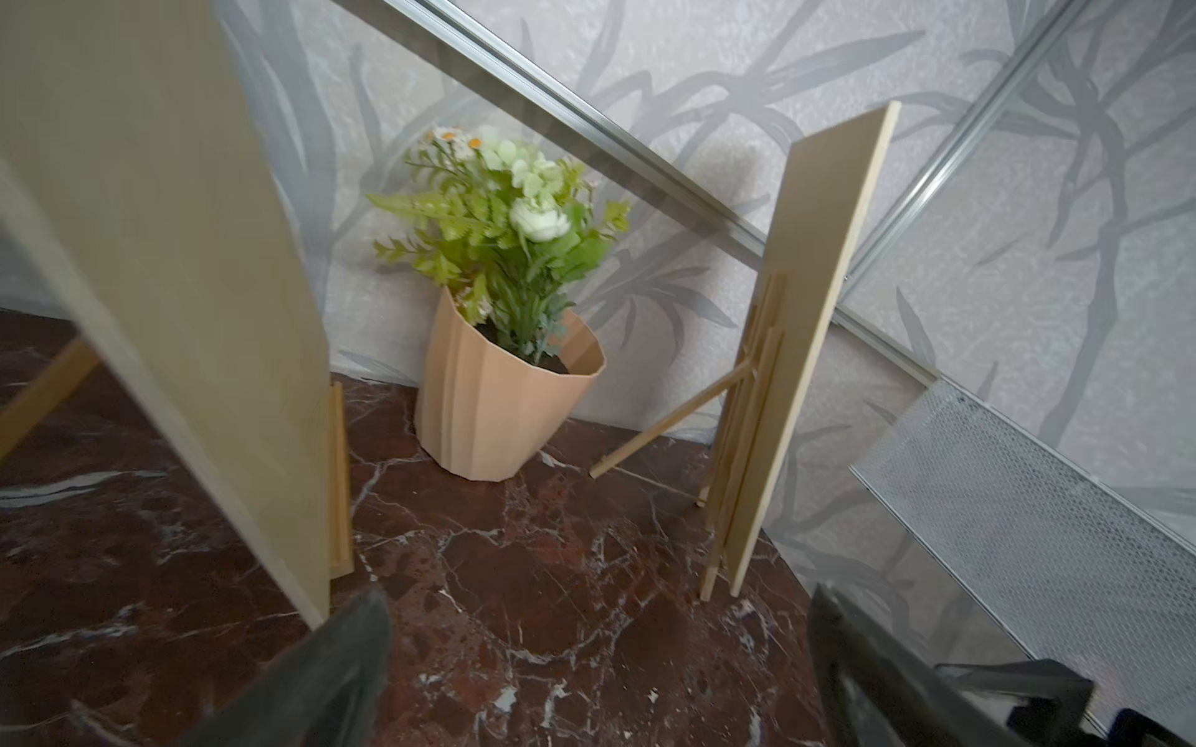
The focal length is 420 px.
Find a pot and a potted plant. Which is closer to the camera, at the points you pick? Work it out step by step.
Pot: pixel (492, 406), depth ≈ 42.9 cm
Potted plant: pixel (508, 237), depth ≈ 35.7 cm
Compare the depths: 35.7 < 42.9
Closer: potted plant
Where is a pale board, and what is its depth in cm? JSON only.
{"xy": [139, 200], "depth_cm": 15.8}
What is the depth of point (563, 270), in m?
0.425
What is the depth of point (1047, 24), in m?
0.635
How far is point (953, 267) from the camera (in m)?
0.693
